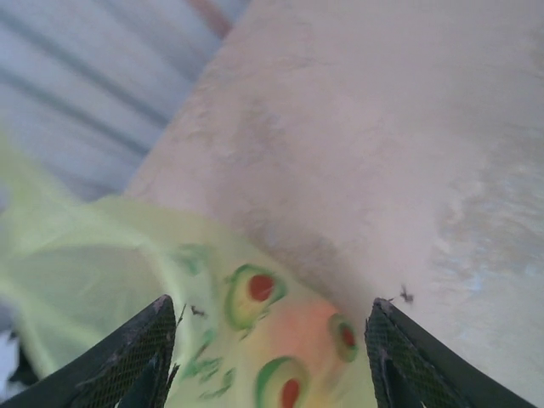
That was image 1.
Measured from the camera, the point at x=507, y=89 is 33.5 cm away.
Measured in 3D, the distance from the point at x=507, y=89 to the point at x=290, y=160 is 24.9 cm.
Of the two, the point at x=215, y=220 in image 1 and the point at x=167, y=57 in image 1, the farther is the point at x=167, y=57 in image 1.
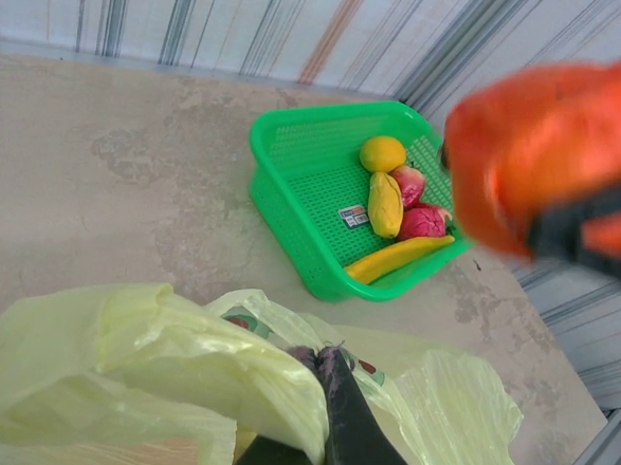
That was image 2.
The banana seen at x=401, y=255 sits 57.1 cm from the camera.
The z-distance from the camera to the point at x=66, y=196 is 41.9 cm.
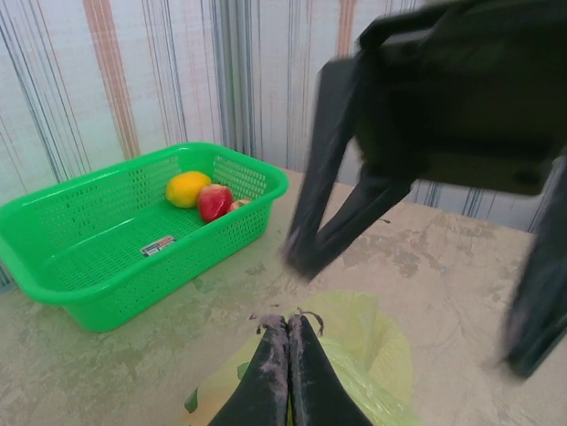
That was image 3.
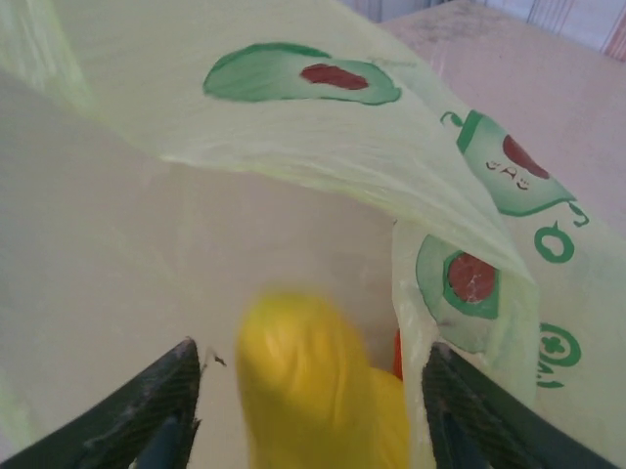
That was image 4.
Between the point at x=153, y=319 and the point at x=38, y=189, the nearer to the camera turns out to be the point at x=153, y=319.
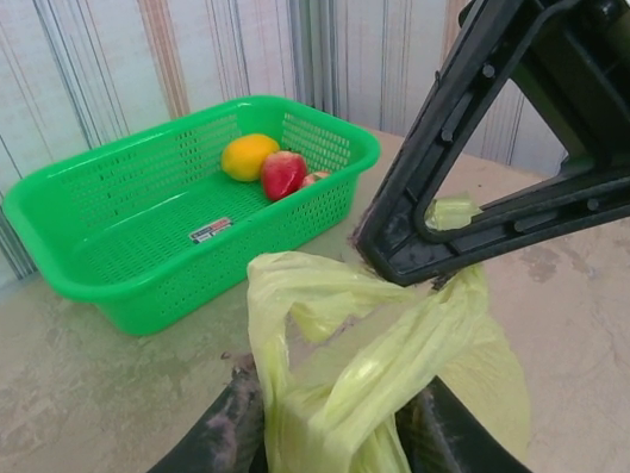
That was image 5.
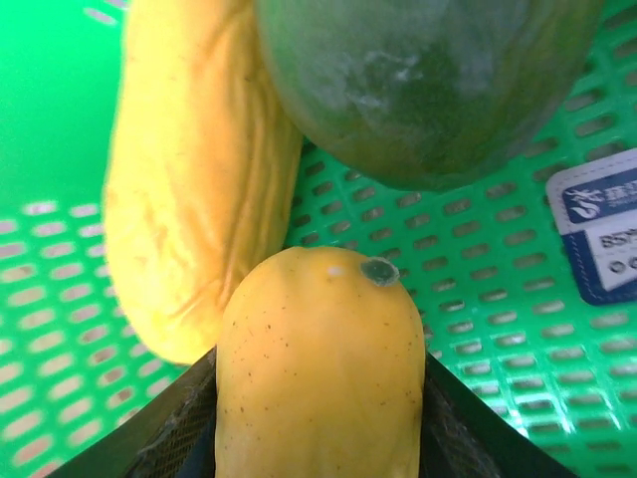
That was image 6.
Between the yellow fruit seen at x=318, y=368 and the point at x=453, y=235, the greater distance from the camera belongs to the point at x=453, y=235.
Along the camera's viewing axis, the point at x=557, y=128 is 9.4 cm out.
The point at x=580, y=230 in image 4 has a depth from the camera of 15.2 cm.
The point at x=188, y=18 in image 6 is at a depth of 8.1 cm.
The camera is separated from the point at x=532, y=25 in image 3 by 9.9 cm.
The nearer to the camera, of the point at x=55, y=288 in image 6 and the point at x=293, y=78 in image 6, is the point at x=293, y=78 in image 6.
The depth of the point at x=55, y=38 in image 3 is 49.3 cm.
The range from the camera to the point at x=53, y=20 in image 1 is 50.1 cm.
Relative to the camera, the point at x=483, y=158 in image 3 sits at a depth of 13.8 cm.
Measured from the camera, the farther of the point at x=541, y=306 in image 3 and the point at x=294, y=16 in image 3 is the point at x=294, y=16 in image 3.
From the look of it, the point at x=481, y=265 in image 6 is 10.9 cm from the camera.
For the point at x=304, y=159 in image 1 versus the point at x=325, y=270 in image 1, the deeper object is the point at x=304, y=159 in image 1.
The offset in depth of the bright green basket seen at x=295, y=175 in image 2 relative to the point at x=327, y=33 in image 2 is -11.0 cm.
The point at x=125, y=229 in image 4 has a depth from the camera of 33.7 cm.
